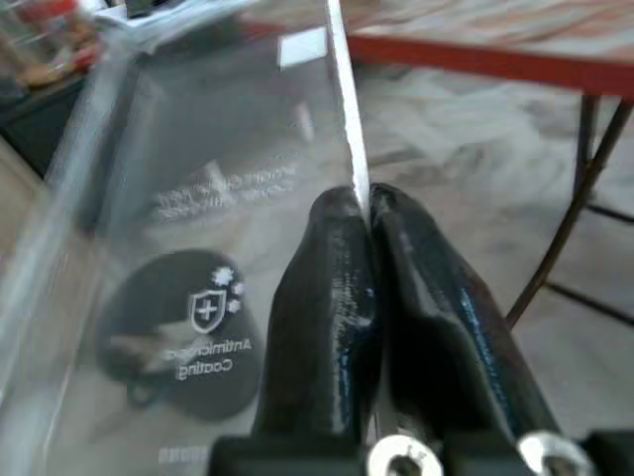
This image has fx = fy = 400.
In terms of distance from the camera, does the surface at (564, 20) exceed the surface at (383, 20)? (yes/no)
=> no
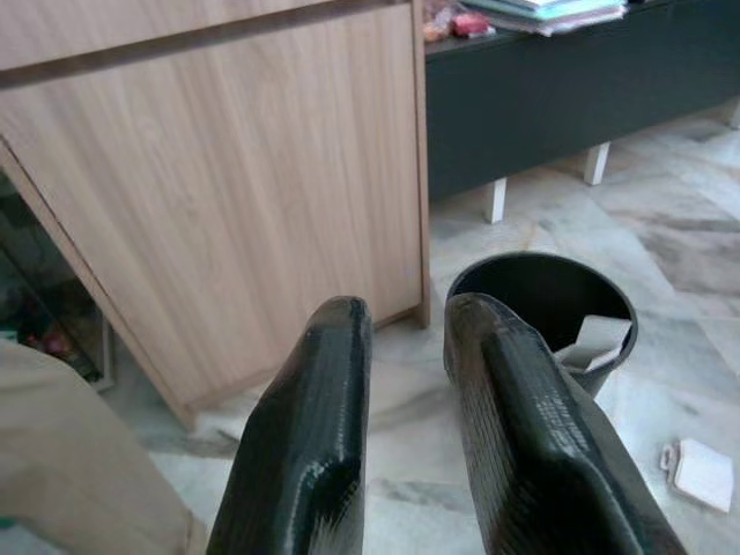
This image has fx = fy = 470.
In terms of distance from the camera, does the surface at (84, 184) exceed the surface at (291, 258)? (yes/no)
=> no
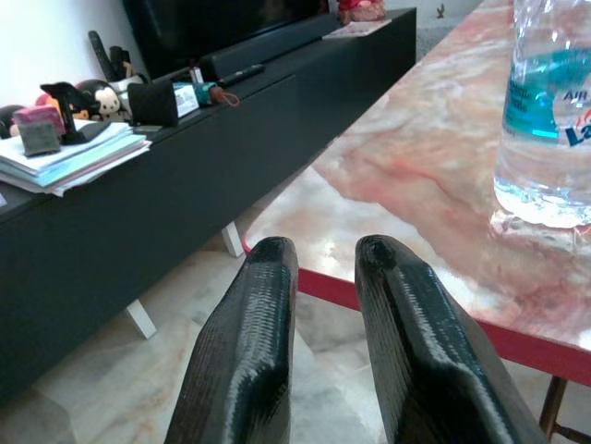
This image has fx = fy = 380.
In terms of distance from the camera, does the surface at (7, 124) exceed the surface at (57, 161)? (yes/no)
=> yes
